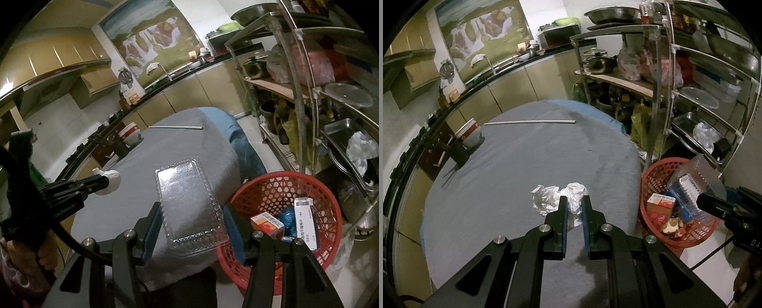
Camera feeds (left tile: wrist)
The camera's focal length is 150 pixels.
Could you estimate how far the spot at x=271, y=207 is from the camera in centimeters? roughly 31.7 centimeters
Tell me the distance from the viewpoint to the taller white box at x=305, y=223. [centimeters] roughly 19.4 centimeters
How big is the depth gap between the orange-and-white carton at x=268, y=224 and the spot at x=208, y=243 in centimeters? roughly 16.7 centimeters
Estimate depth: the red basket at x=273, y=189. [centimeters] roughly 29.3 centimeters
